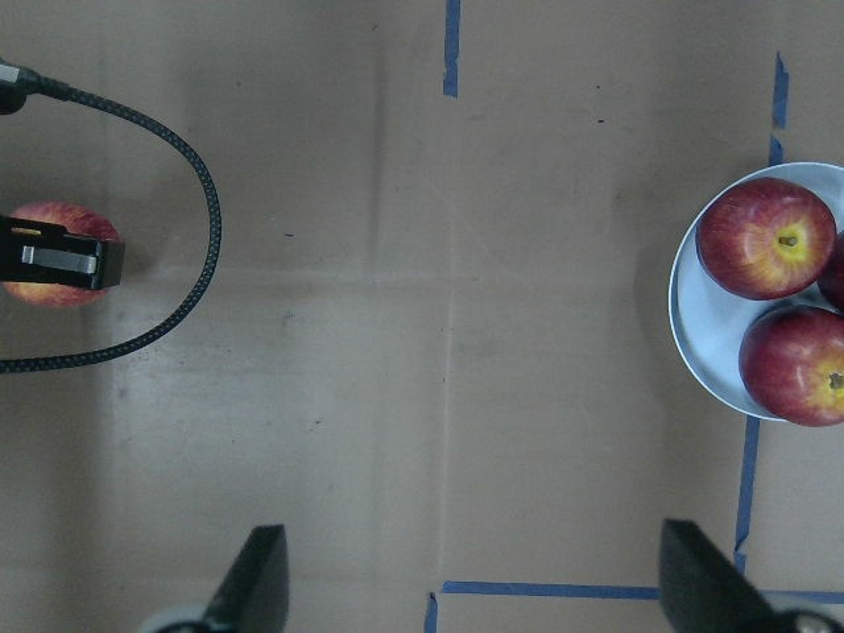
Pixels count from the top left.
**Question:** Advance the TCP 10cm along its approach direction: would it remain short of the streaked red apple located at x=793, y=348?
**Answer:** yes

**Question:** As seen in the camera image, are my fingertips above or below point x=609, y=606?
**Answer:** above

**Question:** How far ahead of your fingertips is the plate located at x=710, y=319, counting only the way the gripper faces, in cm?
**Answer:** approximately 28.8cm

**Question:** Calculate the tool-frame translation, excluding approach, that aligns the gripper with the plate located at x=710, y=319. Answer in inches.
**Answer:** right: 7.7in, up: 1.1in

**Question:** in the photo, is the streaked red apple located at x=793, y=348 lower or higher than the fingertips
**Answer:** higher

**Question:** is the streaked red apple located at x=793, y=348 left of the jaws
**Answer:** no

